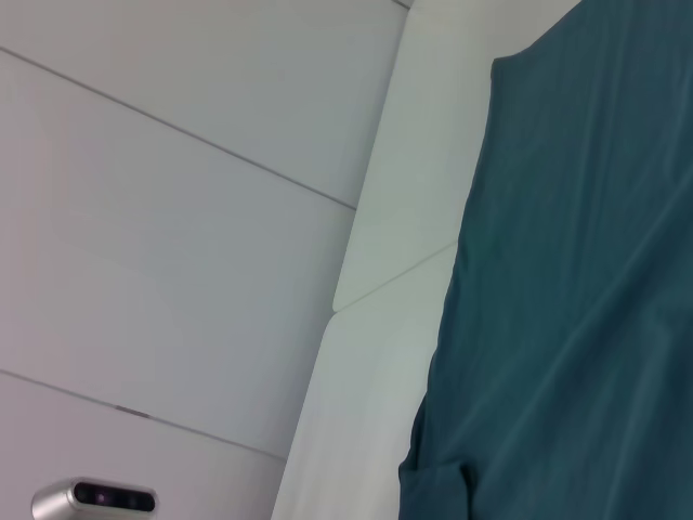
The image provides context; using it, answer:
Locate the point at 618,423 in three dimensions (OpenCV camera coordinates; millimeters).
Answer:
(143, 86, 355)

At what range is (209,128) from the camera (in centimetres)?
98.9

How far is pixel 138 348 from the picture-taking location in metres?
0.88

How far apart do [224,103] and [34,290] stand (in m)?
0.39

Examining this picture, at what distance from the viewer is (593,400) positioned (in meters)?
0.38

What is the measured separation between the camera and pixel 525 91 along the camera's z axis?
2.007 feet

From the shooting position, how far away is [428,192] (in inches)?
29.65

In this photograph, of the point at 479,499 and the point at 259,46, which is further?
the point at 259,46

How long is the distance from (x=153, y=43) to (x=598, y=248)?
0.79 m

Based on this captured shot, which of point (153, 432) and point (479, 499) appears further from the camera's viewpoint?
point (153, 432)

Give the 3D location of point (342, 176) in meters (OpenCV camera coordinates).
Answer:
(-0.016, -0.139, 1.046)

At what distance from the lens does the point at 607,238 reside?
1.394ft

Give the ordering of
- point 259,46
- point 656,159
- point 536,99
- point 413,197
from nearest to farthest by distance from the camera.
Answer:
point 656,159, point 536,99, point 413,197, point 259,46

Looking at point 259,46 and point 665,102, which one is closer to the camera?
point 665,102

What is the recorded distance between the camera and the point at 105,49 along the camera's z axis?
962mm

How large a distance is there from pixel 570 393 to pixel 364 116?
2.534 ft

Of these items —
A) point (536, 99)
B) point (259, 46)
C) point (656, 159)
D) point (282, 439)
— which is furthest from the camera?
point (259, 46)

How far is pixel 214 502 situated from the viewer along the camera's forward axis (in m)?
0.86

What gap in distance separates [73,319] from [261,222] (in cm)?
28.9

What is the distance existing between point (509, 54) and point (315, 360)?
497mm

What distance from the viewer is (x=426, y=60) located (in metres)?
0.96

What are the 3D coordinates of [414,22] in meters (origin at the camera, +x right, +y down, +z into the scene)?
(0.103, -0.403, 1.106)

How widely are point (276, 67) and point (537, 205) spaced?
0.66m
